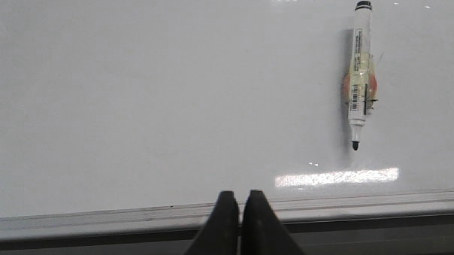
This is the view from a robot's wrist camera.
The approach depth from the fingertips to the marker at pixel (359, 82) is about 0.216 m.
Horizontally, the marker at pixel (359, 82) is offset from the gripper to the right.
